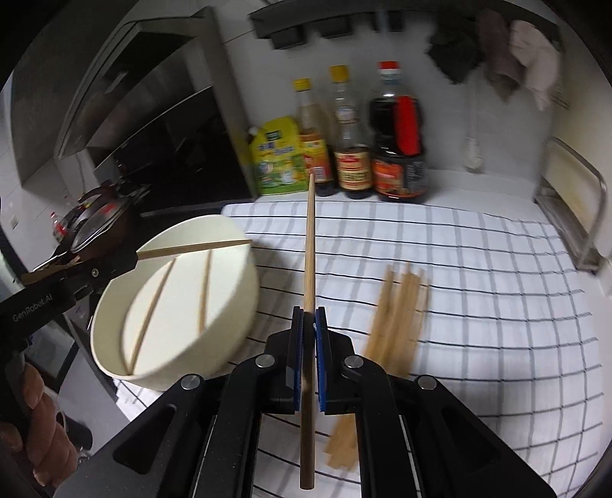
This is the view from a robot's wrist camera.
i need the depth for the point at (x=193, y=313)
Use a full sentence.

The distance from the camera to the point at (x=193, y=313) is 29.0 cm.

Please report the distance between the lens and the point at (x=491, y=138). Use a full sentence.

The camera sees the point at (x=491, y=138) at a depth of 30.5 cm.

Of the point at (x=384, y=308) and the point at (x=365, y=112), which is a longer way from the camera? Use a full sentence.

Of the point at (x=384, y=308) and the point at (x=365, y=112), the more distant from the viewpoint is the point at (x=365, y=112).

